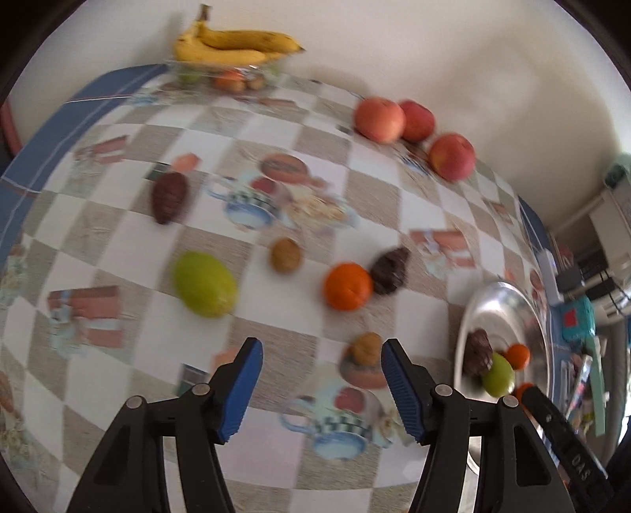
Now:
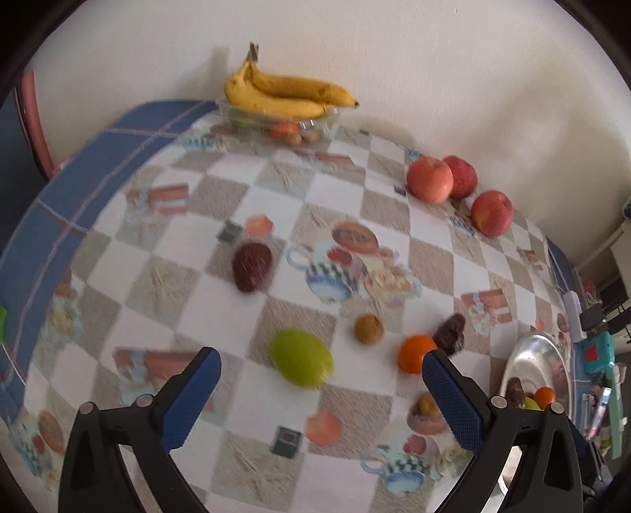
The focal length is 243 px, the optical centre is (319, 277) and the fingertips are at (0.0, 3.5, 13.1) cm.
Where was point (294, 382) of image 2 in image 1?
[197, 312]
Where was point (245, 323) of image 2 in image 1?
[158, 253]
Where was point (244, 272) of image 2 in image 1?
[159, 201]
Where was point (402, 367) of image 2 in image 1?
[329, 301]
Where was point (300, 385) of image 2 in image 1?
[203, 316]
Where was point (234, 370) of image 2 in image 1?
[144, 302]
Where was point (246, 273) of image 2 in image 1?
[160, 203]
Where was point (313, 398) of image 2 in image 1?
[221, 333]
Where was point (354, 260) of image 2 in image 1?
[279, 188]
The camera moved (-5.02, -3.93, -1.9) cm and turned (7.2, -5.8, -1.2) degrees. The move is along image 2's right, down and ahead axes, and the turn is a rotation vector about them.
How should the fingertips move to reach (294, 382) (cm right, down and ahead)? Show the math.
Same point in image 1: (197, 312)
Lens distortion: too large to triangulate
Depth by eye ≈ 16.3 cm
Right of the camera ≈ -1.8 cm
Down from the camera ≈ 7.5 cm
Offset = (right, down, depth) - fingertips = (-1.8, 7.5, 16.3) - (0.0, 3.5, 13.1) = (-1.8, 4.0, 3.2) cm
Is that point where the fingertips would close? no
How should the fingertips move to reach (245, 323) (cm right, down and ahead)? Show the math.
Same point in image 1: (158, 253)
Lens distortion: too large to triangulate
Depth by eye ≈ 19.9 cm
Right of the camera ≈ -6.3 cm
Down from the camera ≈ 3.9 cm
Offset = (right, down, depth) - fingertips = (-6.3, 3.9, 19.9) - (0.0, 3.5, 13.1) = (-6.3, 0.4, 6.8) cm
Is that point where the fingertips would close? no
